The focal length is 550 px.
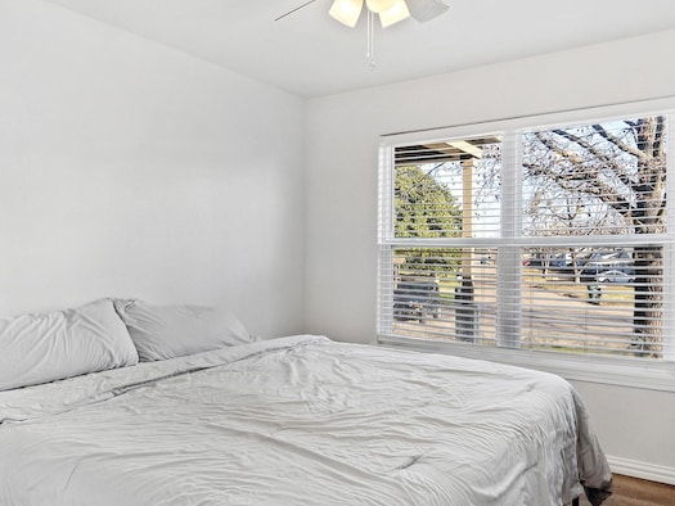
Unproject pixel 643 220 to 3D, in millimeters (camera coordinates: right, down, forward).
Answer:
(1724, -185, 3179)

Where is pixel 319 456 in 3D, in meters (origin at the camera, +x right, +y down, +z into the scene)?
(-0.05, 0.54, 1.44)

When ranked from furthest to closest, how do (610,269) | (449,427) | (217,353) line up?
1. (610,269)
2. (217,353)
3. (449,427)

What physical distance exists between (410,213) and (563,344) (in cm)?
133

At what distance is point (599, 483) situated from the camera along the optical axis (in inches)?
92.8

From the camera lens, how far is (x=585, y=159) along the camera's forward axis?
3.34 m

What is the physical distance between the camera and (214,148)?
356 centimetres

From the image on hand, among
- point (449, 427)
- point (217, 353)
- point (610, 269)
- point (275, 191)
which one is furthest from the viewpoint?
point (275, 191)

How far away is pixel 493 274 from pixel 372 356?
48.1 inches

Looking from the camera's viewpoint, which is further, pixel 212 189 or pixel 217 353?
pixel 212 189

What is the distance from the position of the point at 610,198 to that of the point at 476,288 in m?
0.96

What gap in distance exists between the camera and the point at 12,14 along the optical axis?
249 centimetres

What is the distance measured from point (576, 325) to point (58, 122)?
3.10m

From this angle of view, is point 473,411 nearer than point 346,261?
Yes

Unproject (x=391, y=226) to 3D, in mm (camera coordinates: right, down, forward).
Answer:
(396, -195, 4065)

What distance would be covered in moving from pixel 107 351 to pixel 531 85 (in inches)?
114

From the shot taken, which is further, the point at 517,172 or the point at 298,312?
the point at 298,312

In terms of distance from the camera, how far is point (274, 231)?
4.07 m

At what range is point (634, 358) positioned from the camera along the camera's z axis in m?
3.19

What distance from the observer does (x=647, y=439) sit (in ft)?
10.3

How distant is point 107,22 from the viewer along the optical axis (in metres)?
2.88

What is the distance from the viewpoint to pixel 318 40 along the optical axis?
3.17 m

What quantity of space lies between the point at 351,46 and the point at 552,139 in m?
1.36
